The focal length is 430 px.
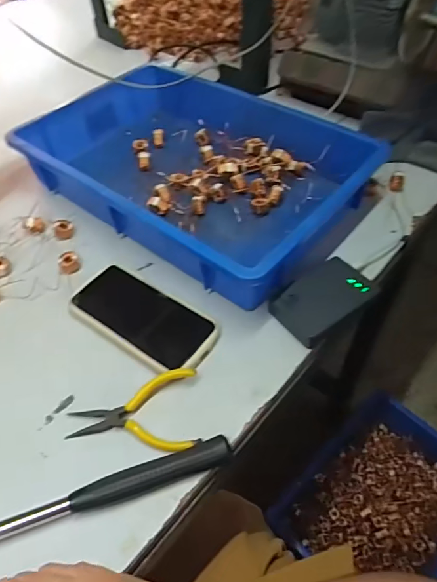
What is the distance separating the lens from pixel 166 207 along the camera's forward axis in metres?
0.56

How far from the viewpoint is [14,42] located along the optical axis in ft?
3.46

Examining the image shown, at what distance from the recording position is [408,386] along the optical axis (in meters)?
1.31

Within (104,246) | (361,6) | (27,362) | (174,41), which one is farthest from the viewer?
(174,41)

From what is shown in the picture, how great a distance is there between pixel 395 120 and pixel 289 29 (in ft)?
1.43

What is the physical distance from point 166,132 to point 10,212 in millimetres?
271

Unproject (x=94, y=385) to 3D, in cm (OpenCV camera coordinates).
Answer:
(-12.3, 9.4, 42.1)

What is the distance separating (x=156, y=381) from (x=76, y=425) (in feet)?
0.27

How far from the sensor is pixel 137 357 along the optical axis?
0.44 metres

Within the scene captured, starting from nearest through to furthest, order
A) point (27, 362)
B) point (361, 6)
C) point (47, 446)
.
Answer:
1. point (47, 446)
2. point (27, 362)
3. point (361, 6)

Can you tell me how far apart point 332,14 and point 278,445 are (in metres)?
0.86

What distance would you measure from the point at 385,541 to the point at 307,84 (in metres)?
0.91

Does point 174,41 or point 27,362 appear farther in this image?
point 174,41

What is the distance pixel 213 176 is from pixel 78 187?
0.19 m

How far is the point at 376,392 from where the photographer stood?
105.9 centimetres

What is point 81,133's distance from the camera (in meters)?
0.66

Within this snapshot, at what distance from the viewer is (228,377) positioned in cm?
41.9

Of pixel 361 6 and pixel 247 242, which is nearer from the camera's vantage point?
pixel 247 242

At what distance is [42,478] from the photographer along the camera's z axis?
373 millimetres

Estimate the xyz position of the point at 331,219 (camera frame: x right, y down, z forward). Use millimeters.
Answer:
(131, -82, 492)

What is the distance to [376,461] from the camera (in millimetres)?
1010

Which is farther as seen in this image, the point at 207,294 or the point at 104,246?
the point at 104,246

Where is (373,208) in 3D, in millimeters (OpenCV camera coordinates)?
(189, -101, 521)
